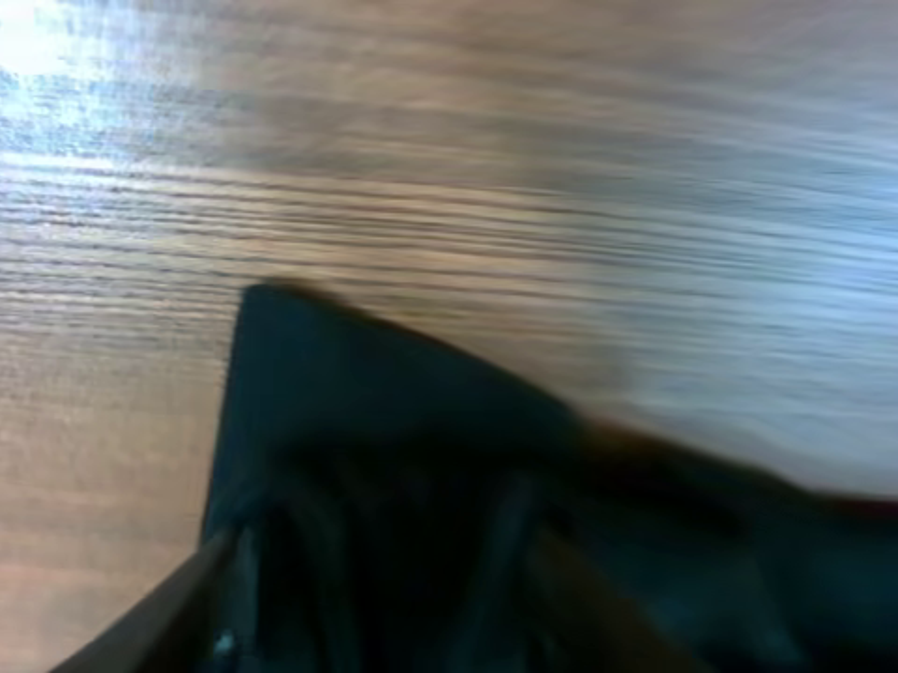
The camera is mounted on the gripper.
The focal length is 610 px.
Identify whether the dark fabric seen at column 444, row 533 is left or right of the gripper in the image. Answer in a sentence.

The side of the gripper that the dark fabric seen at column 444, row 533 is on is the right.

Determine if the end effector, advanced 1.9 centimetres along its pointing direction, would still be short of the dark fabric seen at column 444, row 533. Write 1 for yes and 0 for no.

1

